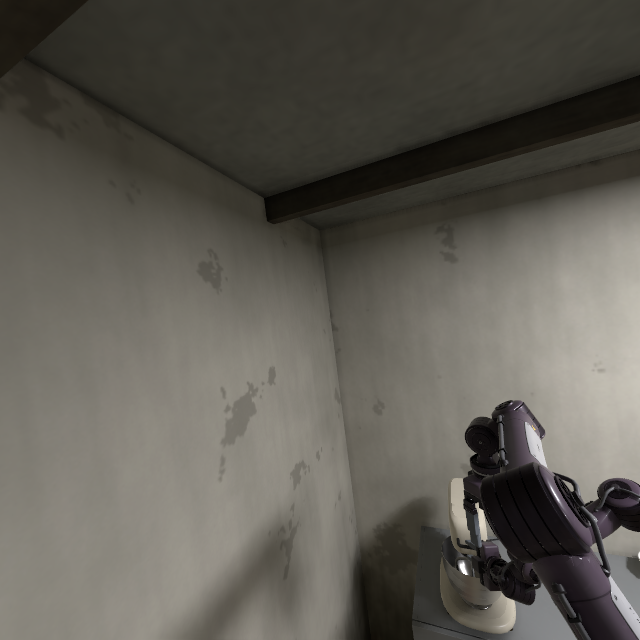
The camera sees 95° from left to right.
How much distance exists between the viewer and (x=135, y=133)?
2.138ft

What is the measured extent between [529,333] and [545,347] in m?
0.083

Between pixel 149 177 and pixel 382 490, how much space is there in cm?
169.5

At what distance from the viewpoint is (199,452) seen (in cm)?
71.2

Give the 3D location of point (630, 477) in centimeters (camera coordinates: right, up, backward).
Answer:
(124.4, -63.1, -117.6)

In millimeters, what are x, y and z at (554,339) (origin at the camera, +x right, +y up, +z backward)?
(996, -83, -1247)

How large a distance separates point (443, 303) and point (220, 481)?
1.177 meters

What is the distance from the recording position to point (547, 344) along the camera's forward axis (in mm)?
1257

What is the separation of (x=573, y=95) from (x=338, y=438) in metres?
1.535

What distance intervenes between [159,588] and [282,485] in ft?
1.560

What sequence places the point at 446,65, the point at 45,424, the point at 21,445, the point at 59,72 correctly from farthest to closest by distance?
the point at 446,65, the point at 59,72, the point at 45,424, the point at 21,445

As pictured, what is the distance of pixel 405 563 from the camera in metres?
1.546

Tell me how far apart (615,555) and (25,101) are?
2.261 m

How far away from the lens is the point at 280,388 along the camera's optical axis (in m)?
1.078

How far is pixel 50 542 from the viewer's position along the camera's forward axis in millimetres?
442

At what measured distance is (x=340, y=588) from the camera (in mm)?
1353

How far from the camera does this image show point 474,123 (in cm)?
81.7

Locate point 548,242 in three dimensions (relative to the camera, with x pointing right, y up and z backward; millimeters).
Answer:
(963, 326, -1236)

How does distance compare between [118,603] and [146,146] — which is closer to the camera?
[118,603]

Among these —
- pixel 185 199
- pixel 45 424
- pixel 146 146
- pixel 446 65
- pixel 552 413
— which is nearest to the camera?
pixel 45 424

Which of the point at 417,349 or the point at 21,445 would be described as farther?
the point at 417,349

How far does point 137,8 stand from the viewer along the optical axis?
1.408 feet
